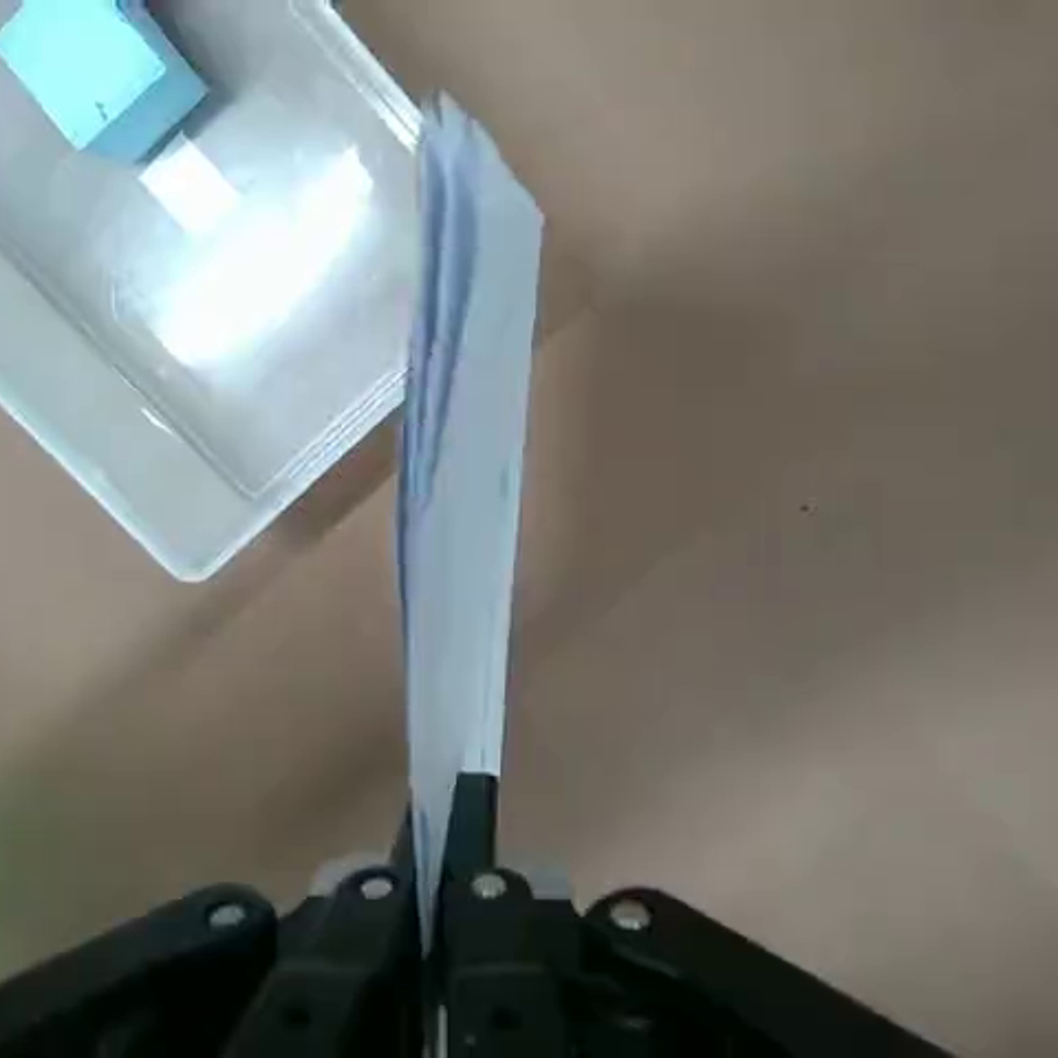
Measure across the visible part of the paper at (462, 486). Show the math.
Actual size ~ 12.6 cm
Edge pixels: (438, 890), (484, 131)
Apparent size = sqrt((484 - 438)**2 + (890 - 131)**2) = 760 px
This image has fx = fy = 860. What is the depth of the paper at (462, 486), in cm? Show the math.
Depth = focal length * actual size / apparent size = 860 * 12.6 / 760 = 14.3 cm
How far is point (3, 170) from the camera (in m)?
0.47
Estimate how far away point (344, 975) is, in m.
0.09
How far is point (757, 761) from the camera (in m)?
0.56
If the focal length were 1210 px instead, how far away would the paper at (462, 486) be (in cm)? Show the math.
Depth = focal length * actual size / apparent size = 1210 * 12.6 / 760 = 20.1 cm
